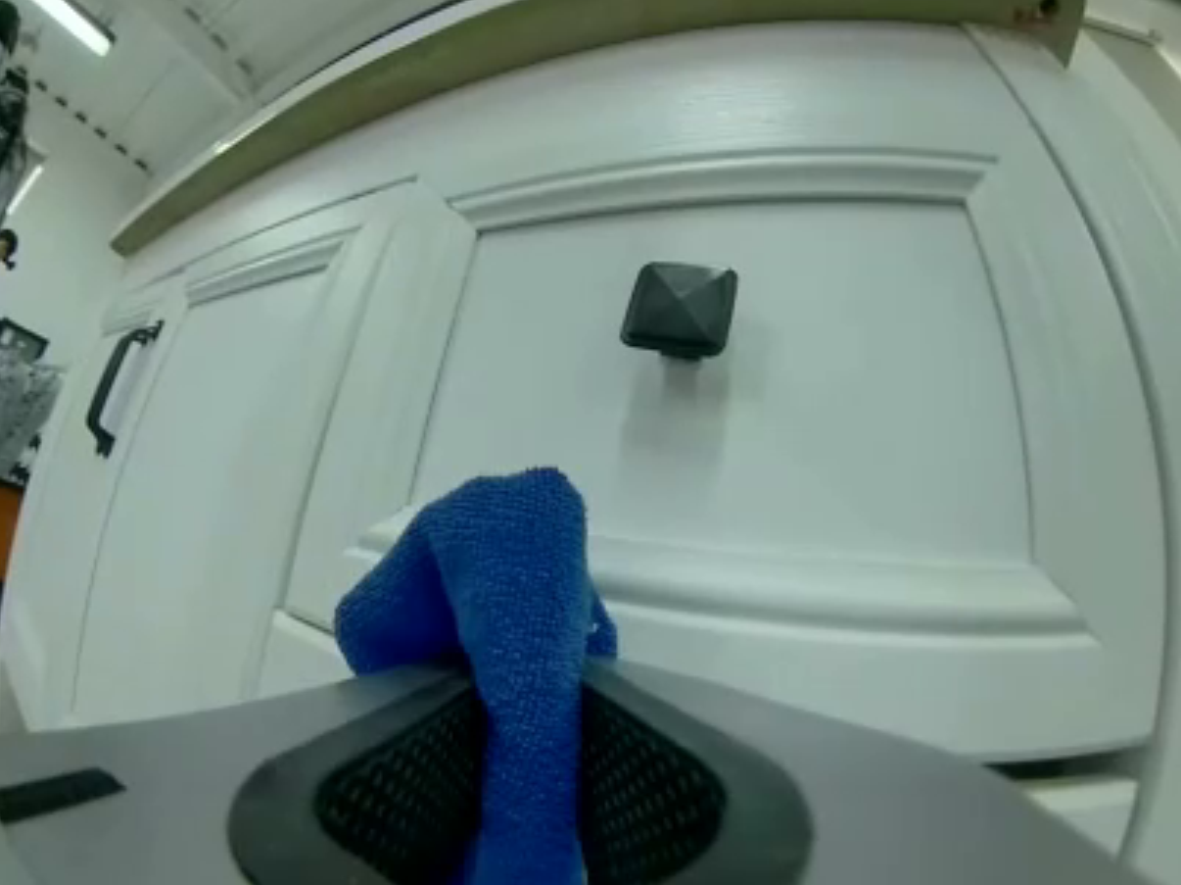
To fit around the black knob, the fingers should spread 0.029m.
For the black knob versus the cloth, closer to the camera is the cloth.
